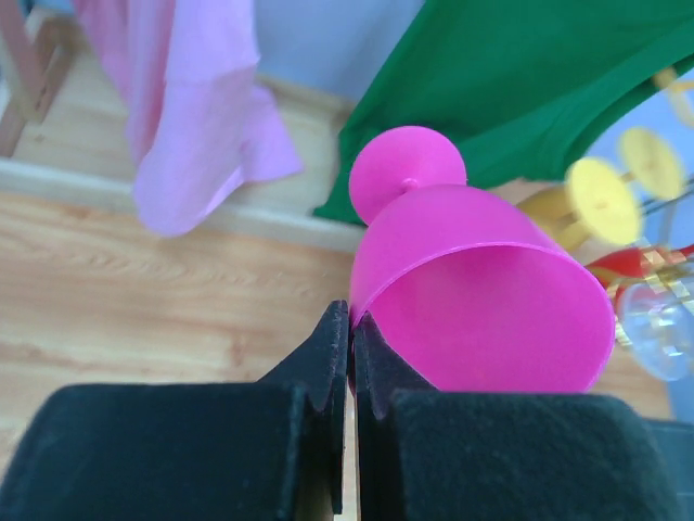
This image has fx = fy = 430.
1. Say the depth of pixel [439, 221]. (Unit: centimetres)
Roughly 13.3 centimetres.
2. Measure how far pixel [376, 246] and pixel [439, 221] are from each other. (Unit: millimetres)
That's roughly 24 millimetres.
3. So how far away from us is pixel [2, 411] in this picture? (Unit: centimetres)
The depth is 41.7 centimetres.
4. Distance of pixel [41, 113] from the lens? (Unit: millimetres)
Estimated at 533 millimetres.
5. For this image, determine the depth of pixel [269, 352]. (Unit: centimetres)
It's 53.6 centimetres away.
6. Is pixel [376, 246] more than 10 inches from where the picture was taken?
no
